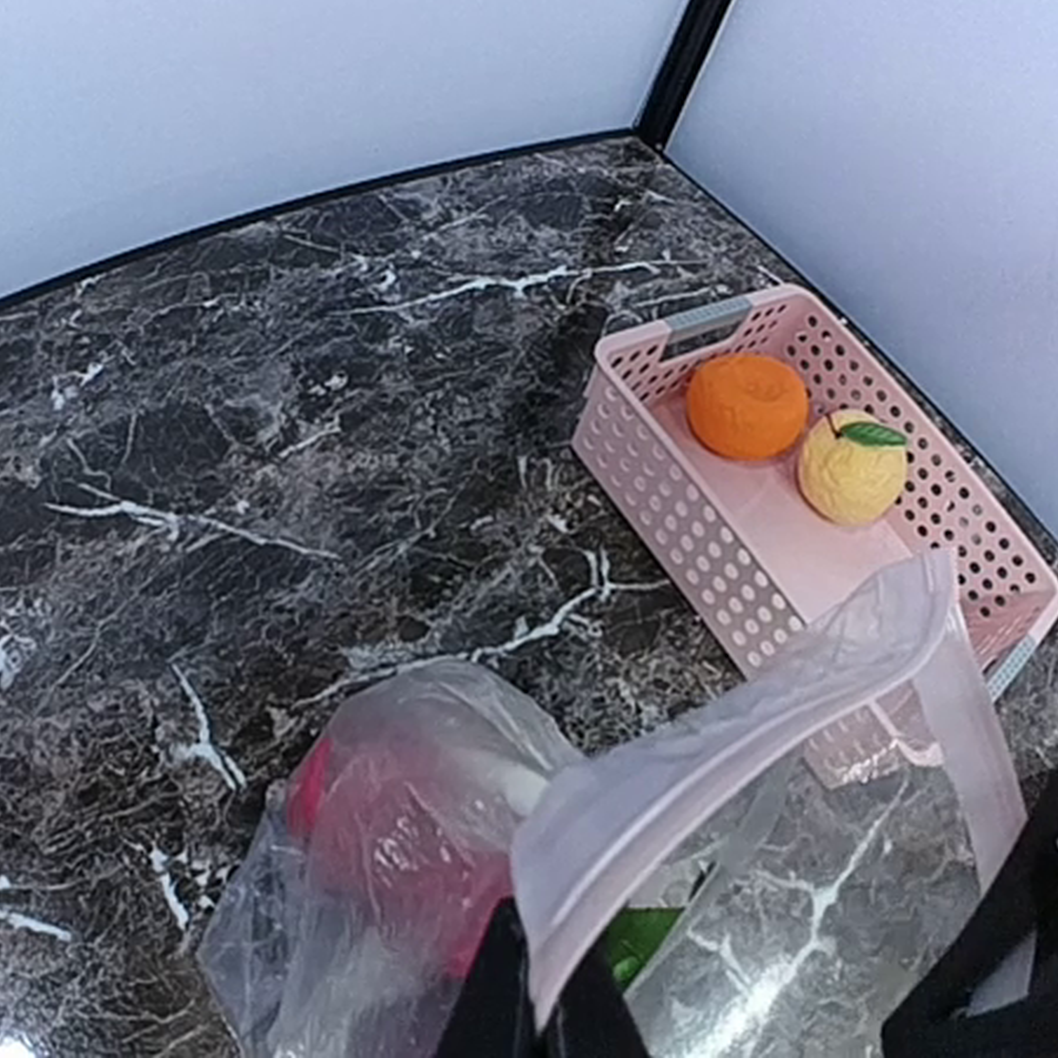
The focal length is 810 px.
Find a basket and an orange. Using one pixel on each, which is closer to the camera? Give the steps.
Basket: at (746, 551), depth ≈ 40.0 cm
Orange: at (746, 400), depth ≈ 49.9 cm
Compare the depths: 40.0 < 49.9
Closer to the camera: basket
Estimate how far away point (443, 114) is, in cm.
64.9
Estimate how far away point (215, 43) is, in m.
0.458
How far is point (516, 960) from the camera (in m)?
0.072
